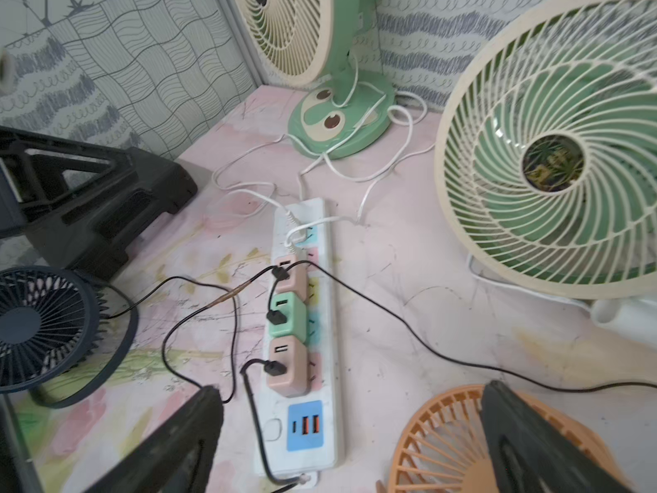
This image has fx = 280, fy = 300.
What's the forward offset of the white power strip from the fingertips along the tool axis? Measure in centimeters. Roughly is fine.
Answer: Something like 8 cm.
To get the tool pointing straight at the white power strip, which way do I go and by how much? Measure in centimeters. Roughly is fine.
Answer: Approximately 4 cm left and 18 cm down.
